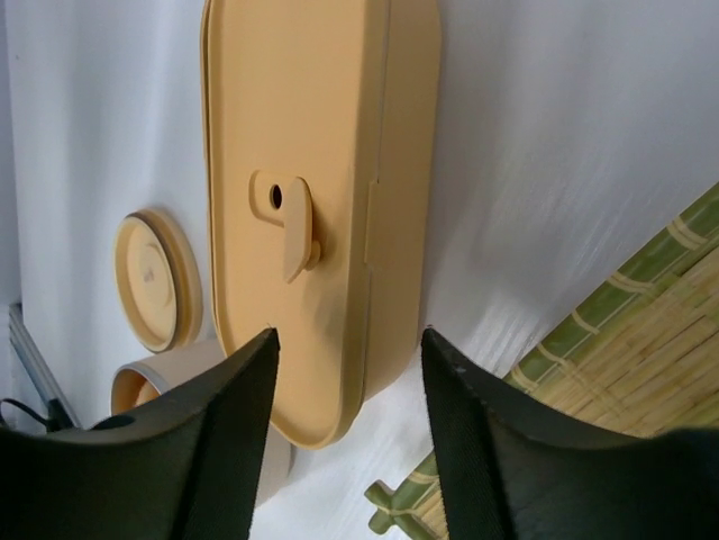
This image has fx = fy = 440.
The actual distance between the spot at pixel (619, 210) and the spot at pixel (334, 232) is close to 9.0 cm.
The actual distance between the spot at pixel (191, 330) and the spot at pixel (482, 153) is close to 24.5 cm.
The actual distance between the spot at pixel (285, 97) and the spot at pixel (658, 286) is close to 13.3 cm.
Looking through the camera, the spot at pixel (619, 210) is about 13.5 cm away.
